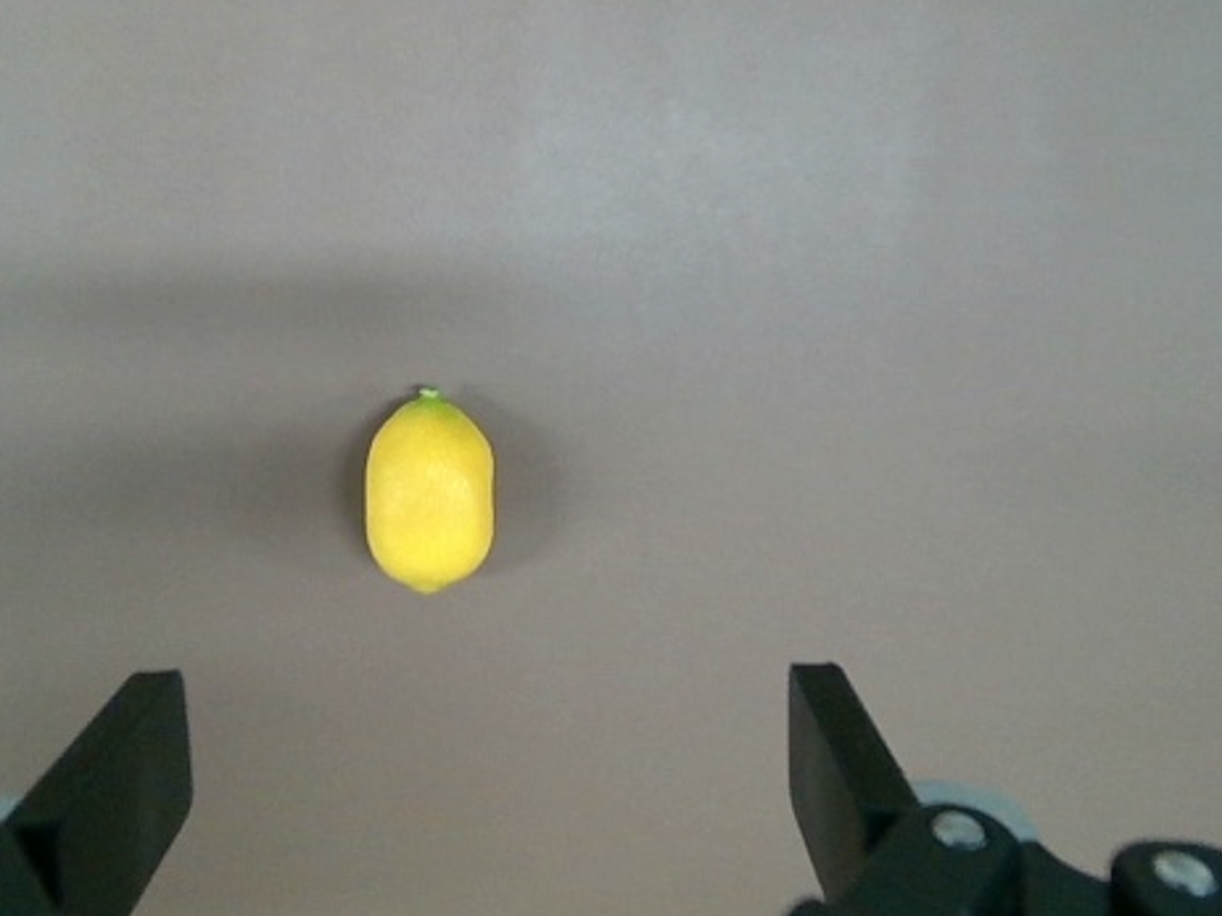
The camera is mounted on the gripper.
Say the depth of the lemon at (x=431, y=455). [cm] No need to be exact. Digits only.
44
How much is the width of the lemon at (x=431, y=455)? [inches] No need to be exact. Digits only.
2
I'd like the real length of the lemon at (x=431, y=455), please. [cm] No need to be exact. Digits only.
9
